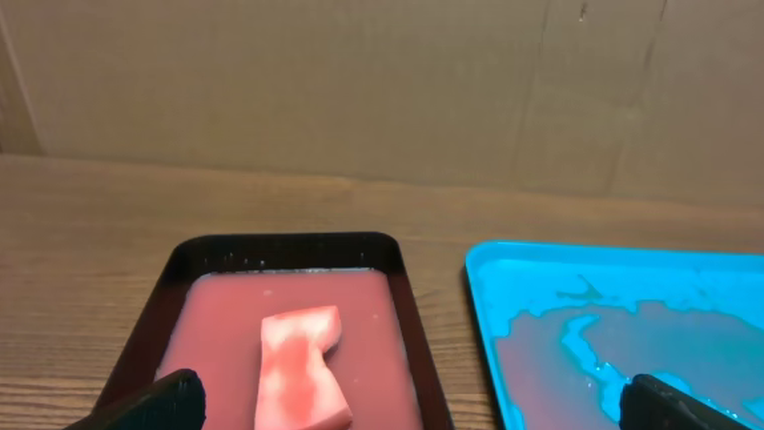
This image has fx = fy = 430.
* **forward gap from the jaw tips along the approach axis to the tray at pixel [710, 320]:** 25 cm.
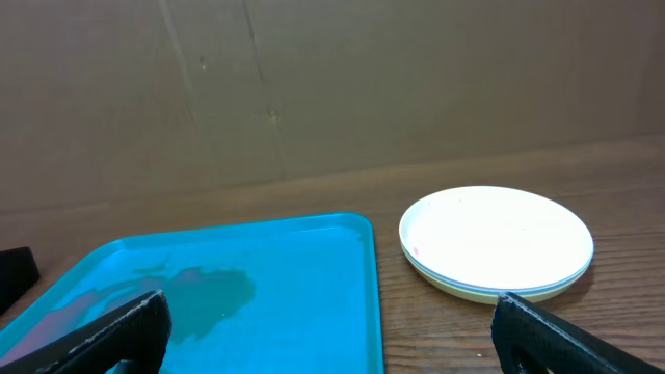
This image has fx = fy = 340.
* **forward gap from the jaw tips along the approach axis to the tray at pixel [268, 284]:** 23 cm.
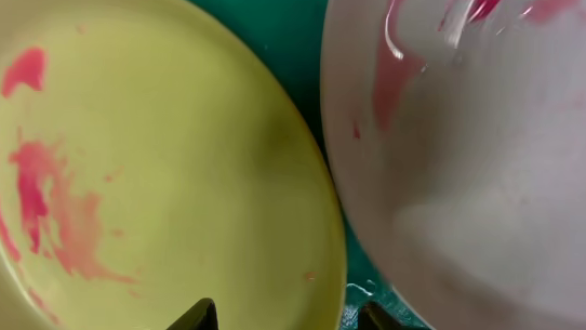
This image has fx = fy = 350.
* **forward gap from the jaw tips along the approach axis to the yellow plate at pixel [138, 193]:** 6 cm.
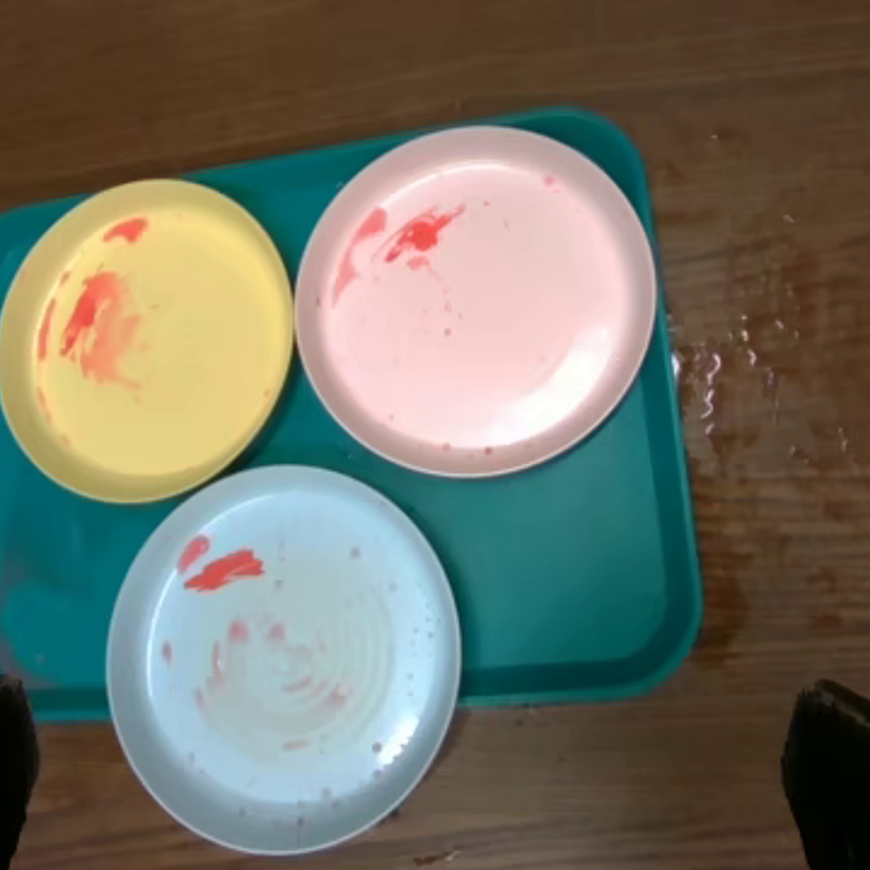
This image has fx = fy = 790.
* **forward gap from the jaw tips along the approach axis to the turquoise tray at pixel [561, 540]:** 27 cm.
